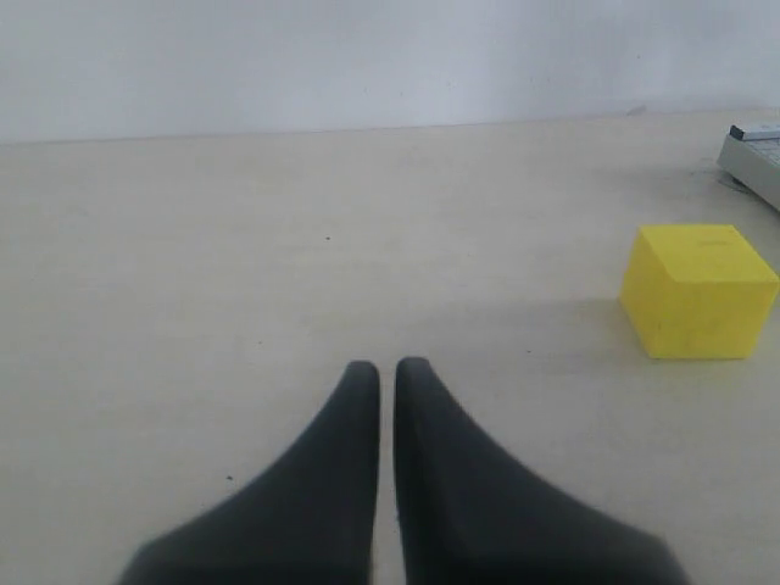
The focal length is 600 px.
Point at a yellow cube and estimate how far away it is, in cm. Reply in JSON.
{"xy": [700, 291], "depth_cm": 34.4}
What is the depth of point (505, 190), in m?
0.56
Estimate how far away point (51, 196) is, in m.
0.56
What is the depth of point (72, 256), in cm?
47.3
